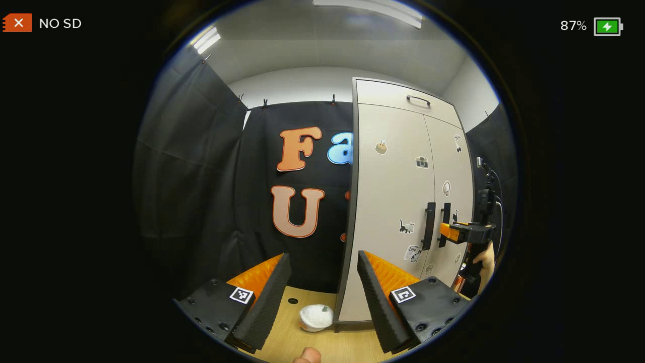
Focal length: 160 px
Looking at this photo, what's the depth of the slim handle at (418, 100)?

0.439 m

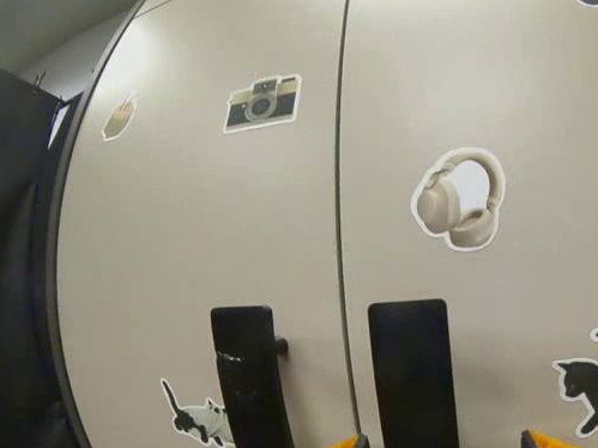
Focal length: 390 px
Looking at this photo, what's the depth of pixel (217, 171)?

0.231 m

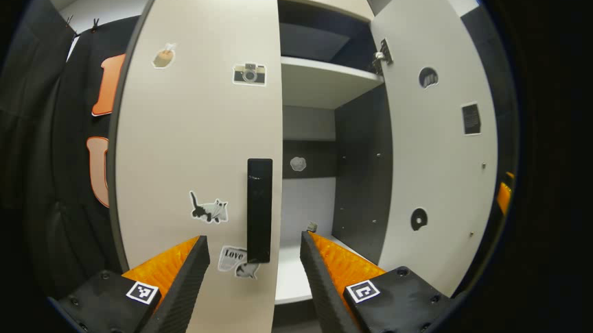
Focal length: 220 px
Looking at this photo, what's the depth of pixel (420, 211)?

0.320 m

